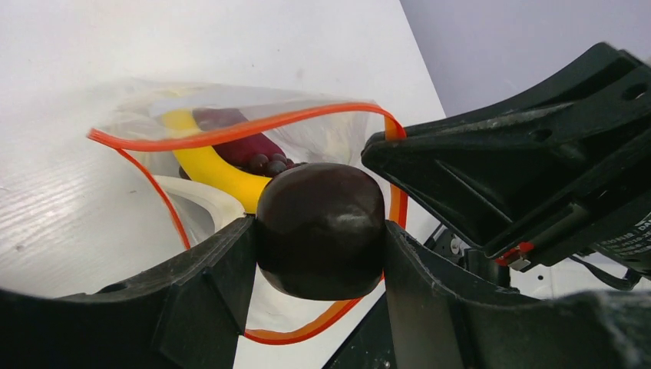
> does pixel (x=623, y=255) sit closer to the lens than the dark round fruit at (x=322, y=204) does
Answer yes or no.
no
